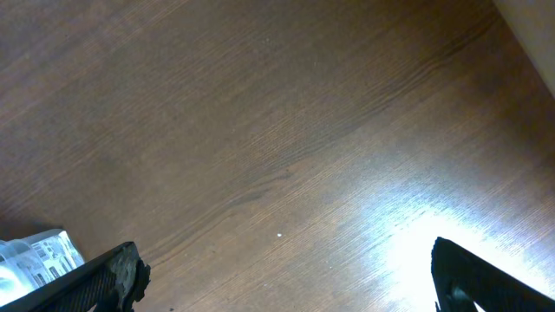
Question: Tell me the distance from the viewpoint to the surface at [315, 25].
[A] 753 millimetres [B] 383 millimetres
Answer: B

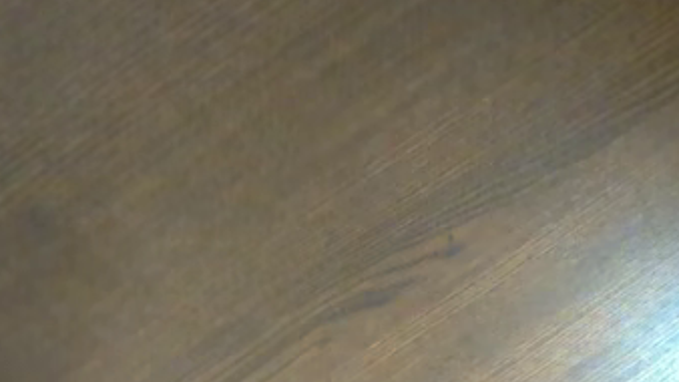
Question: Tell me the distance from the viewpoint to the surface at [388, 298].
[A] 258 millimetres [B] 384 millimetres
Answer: B

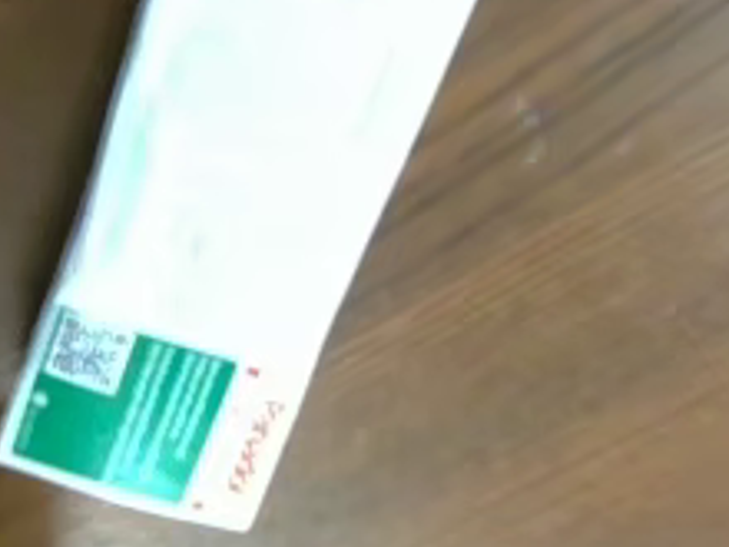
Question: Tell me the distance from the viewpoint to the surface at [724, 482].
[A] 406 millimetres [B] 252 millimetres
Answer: B

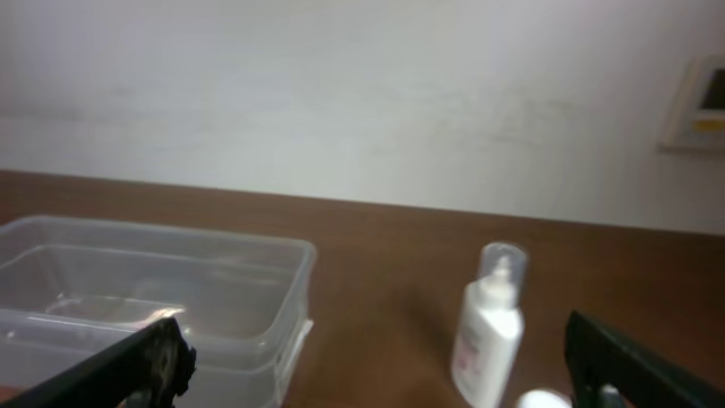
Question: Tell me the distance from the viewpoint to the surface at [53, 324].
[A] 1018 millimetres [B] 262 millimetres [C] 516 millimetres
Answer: B

